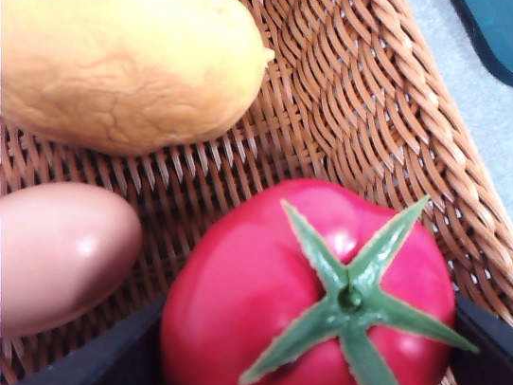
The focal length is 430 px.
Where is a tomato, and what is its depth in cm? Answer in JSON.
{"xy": [312, 351], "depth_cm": 8.9}
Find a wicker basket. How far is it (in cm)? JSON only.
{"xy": [398, 115], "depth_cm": 14.8}
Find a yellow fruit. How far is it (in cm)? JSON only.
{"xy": [123, 56], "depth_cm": 12.6}
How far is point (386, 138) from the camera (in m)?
0.153
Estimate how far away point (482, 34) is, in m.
0.217
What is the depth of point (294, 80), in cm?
19.1
